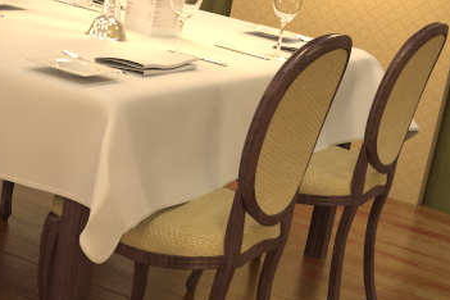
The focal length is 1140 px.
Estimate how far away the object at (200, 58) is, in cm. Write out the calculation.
Edges: (168, 49), (226, 64)
True size ≈ 16.6 cm
Size in the image = sqrt((226 - 168)^2 + (64 - 49)^2) = 60 px
Distance = focal length * true size / size in the image = 1140 * 16.6 / 60 = 315.4 cm
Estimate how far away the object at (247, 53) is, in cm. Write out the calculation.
Edges: (214, 45), (272, 59)
True size ≈ 17.5 cm
Size in the image = sqrt((272 - 214)^2 + (59 - 45)^2) = 60 px
Distance = focal length * true size / size in the image = 1140 * 17.5 / 60 = 332.5 cm
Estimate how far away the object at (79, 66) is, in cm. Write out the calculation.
Edges: (35, 57), (115, 77)
True size ≈ 18.5 cm
Size in the image = sqrt((115 - 35)^2 + (77 - 57)^2) = 82 px
Distance = focal length * true size / size in the image = 1140 * 18.5 / 82 = 257.2 cm
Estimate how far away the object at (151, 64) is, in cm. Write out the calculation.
Edges: (95, 62), (196, 60)
True size ≈ 25.3 cm
Size in the image = sqrt((196 - 95)^2 + (62 - 60)^2) = 101 px
Distance = focal length * true size / size in the image = 1140 * 25.3 / 101 = 285.6 cm
